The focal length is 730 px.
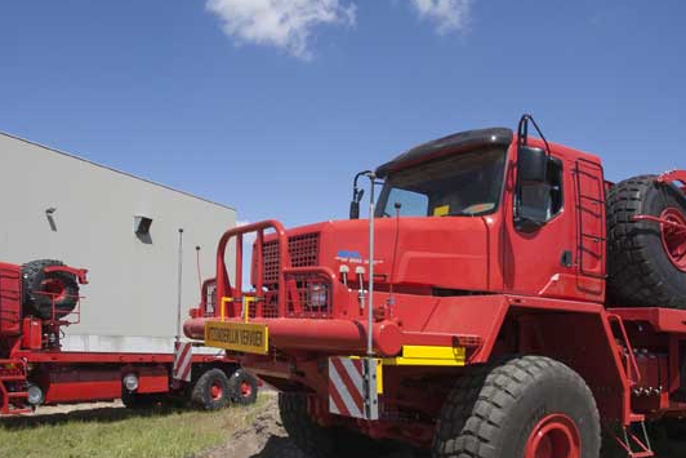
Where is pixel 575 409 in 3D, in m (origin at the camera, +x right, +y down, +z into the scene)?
(1.66, 1.29, 5.07)

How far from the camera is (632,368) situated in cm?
602

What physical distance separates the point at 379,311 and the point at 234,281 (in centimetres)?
178

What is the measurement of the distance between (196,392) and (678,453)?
890cm

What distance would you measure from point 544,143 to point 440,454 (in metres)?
2.60

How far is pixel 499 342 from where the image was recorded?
19.4 ft

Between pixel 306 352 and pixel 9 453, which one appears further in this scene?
pixel 9 453

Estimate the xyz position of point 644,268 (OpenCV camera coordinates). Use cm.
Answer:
(260, 35, 621)

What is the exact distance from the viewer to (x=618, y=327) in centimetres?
614

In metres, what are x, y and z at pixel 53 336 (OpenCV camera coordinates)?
(-4.97, 1.87, 12.82)

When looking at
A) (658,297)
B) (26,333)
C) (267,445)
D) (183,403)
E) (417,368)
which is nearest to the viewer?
(417,368)

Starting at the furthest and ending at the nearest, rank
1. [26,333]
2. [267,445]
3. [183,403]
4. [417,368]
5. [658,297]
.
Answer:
[183,403]
[26,333]
[267,445]
[658,297]
[417,368]

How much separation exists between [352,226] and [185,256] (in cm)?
2716

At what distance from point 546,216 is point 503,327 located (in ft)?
3.11

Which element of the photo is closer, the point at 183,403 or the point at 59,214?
the point at 183,403

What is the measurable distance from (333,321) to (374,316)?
280 millimetres

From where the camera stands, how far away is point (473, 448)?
178 inches

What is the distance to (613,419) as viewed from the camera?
5.78 meters

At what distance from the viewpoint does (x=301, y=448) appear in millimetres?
6801

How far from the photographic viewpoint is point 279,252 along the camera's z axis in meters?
5.58

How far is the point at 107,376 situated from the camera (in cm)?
1281

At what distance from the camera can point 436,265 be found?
5.27 metres

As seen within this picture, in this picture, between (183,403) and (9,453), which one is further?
(183,403)
